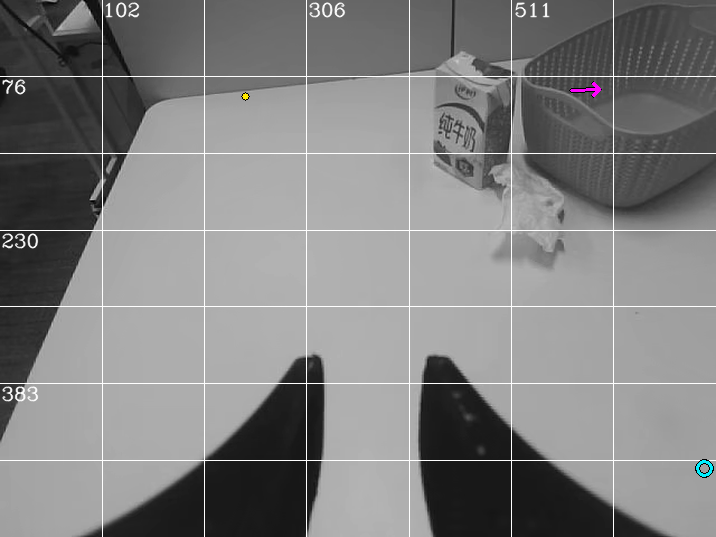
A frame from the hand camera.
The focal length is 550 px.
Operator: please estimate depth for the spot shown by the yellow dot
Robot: I'd say 69.4 centimetres.
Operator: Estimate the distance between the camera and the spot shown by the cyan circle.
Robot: 33.9 centimetres from the camera.
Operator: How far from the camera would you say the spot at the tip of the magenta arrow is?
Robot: 59.0 centimetres, roughly.
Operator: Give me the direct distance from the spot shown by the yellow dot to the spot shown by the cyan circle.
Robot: Somewhere around 59.7 centimetres.
